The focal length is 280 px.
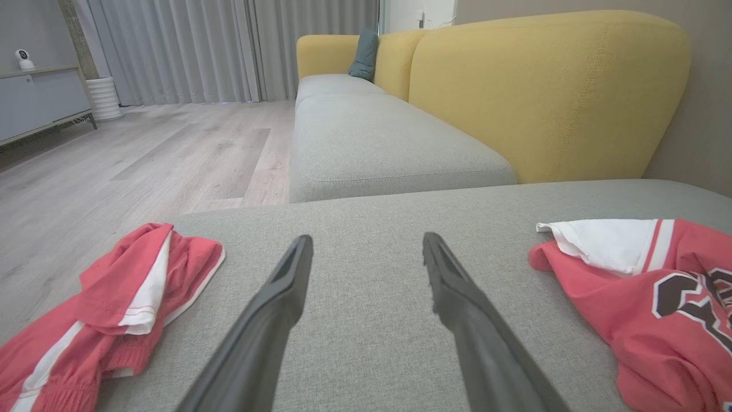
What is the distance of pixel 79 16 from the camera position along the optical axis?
248.5 centimetres

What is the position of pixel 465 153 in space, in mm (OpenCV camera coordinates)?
(251, -165, 705)

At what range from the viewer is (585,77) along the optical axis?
22.23 inches

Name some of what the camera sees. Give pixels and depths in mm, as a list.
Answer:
- jersey [646, 286]: 208 mm

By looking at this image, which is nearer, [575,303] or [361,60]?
[575,303]

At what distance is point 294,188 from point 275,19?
130.75 inches

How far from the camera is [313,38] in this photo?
250.3 centimetres

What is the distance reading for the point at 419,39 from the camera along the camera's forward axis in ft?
4.822

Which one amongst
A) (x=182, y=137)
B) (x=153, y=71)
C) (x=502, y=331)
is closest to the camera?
(x=502, y=331)

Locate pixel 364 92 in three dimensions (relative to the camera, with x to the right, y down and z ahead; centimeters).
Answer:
(-0.9, -72.8, 160.9)

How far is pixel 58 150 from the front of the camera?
1.815 meters

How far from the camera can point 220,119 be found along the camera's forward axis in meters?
2.576

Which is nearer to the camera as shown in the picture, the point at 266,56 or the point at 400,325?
the point at 400,325

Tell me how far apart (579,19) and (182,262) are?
2.864 feet

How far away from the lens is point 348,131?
2.686 feet

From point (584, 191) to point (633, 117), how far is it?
0.996ft

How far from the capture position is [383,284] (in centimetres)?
27.8

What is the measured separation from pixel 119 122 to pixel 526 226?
3396mm
